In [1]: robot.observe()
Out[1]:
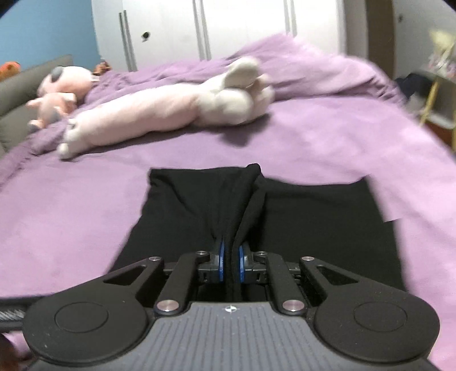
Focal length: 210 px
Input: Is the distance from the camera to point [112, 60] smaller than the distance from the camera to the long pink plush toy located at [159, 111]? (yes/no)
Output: no
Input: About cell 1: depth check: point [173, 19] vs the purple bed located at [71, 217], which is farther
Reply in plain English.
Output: Between the purple bed located at [71, 217] and point [173, 19], the one that lies farther from the camera is point [173, 19].
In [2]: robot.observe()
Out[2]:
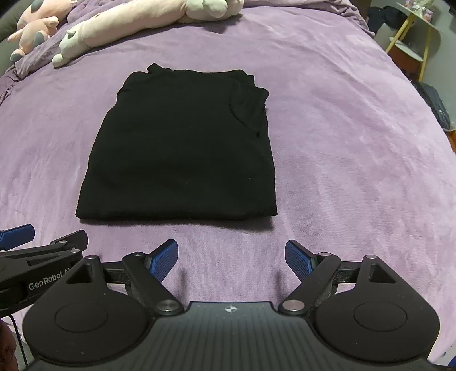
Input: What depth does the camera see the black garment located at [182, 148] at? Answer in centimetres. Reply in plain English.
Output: The depth at the black garment located at [182, 148] is 22 cm.
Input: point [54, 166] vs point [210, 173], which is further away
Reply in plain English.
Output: As for point [54, 166] and point [210, 173], the farther away is point [54, 166].
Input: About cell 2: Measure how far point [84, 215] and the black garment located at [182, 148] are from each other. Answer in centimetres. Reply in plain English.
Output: Measured in 3D, the distance from point [84, 215] to the black garment located at [182, 148] is 14 cm.
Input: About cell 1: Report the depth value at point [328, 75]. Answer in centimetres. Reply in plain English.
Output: The distance between the camera and point [328, 75] comes out to 62 cm.
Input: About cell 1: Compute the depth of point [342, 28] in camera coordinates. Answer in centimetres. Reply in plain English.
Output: Measured from the camera, point [342, 28] is 127 cm away.
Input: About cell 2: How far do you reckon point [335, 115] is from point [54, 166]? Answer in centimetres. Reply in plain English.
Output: Point [335, 115] and point [54, 166] are 46 cm apart.
